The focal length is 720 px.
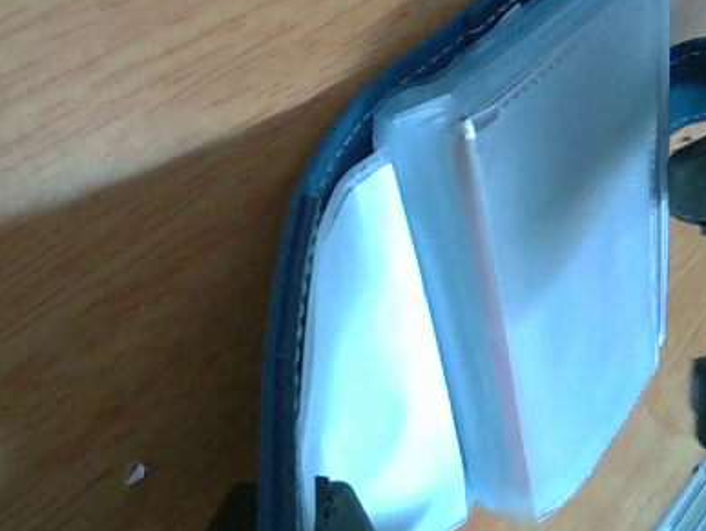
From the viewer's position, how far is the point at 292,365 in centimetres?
7.9

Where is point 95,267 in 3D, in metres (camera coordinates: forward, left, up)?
(0.077, 0.029, 0.000)

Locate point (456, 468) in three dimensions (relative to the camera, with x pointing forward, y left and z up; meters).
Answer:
(0.135, -0.019, -0.038)

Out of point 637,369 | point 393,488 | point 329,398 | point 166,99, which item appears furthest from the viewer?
point 637,369

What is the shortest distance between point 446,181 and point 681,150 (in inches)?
2.56

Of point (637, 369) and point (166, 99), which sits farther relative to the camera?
point (637, 369)

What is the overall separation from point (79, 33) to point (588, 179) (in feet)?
0.29

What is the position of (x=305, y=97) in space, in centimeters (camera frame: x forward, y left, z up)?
(9.3, 0.6, 2.2)

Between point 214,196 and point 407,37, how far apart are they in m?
0.04

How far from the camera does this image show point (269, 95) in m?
0.09

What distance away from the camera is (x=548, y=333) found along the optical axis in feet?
0.42

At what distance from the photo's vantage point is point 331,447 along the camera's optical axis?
103mm

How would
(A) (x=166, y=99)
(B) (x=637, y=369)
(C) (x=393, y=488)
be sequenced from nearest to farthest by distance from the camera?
1. (A) (x=166, y=99)
2. (C) (x=393, y=488)
3. (B) (x=637, y=369)

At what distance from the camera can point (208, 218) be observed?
8.7 cm

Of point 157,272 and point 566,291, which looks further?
point 566,291

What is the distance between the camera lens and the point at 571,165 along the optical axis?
0.12m

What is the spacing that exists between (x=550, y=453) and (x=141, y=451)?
8.4 centimetres

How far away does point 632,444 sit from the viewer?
23.8 cm

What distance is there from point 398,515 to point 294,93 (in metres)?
0.07

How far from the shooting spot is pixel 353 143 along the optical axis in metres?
0.10

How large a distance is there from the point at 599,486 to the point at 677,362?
5.1cm

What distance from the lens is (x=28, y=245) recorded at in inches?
2.79

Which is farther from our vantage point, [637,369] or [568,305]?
[637,369]
